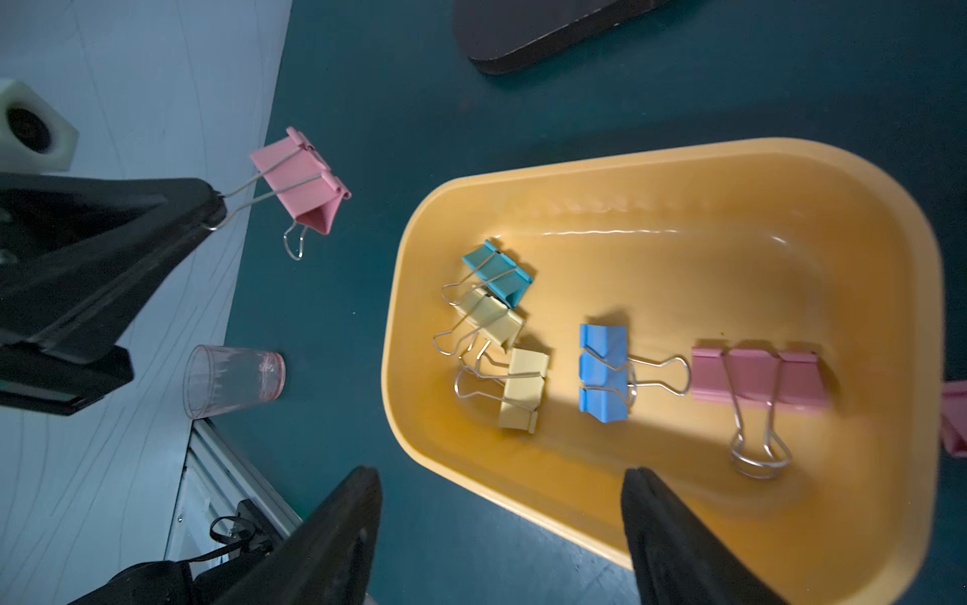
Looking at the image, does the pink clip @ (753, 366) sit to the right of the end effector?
yes

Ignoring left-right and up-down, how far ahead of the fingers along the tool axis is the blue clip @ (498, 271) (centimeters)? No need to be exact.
approx. 17 centimeters

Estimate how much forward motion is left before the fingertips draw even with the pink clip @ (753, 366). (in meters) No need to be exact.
approx. 0.07 meters

